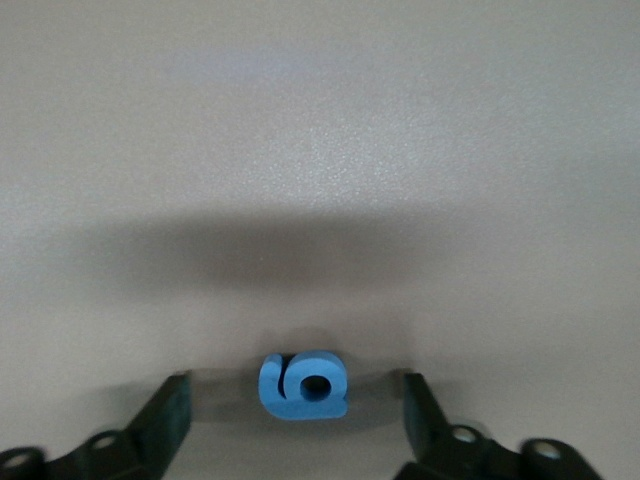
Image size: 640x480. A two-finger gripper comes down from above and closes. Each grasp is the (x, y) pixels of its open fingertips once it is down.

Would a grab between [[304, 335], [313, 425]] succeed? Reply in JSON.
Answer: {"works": true}

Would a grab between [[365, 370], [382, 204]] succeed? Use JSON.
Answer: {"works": false, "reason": "misses"}

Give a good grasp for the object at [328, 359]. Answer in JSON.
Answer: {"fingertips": [[303, 323], [305, 435]]}

